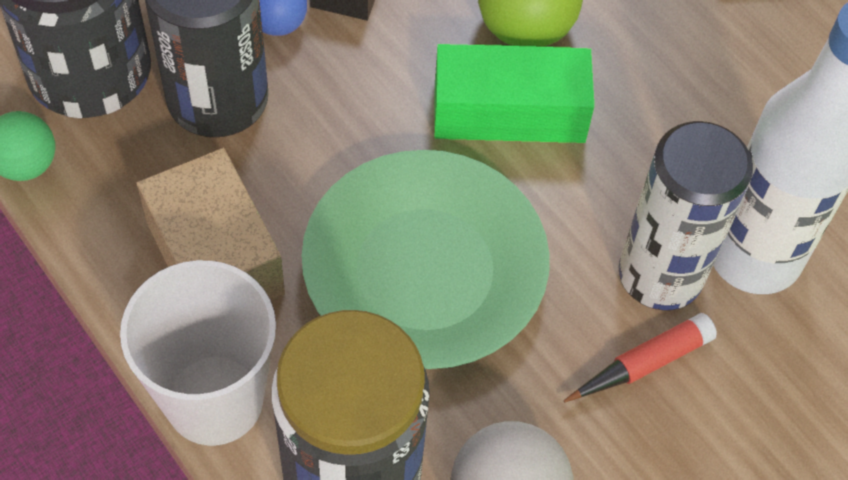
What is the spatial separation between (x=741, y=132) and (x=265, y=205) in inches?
12.24

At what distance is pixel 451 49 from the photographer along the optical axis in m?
0.923

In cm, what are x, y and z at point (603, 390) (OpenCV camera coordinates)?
(10.5, 8.8, 85.9)

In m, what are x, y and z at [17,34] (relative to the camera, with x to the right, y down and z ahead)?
(-0.241, -0.122, 0.870)

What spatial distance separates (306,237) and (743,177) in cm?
26.2

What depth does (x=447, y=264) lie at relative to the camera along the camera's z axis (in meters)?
0.891

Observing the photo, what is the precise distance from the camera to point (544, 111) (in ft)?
2.988

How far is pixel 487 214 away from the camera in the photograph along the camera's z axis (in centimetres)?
90.3

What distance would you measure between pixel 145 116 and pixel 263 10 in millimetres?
102

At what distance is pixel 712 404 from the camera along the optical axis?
2.813 ft

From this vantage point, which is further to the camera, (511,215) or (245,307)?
(511,215)

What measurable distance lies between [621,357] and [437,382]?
0.355 feet

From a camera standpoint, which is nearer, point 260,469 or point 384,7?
point 260,469

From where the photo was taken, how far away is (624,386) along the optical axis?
861mm

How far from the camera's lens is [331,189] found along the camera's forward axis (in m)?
0.894

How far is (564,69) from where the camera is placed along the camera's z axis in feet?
3.014
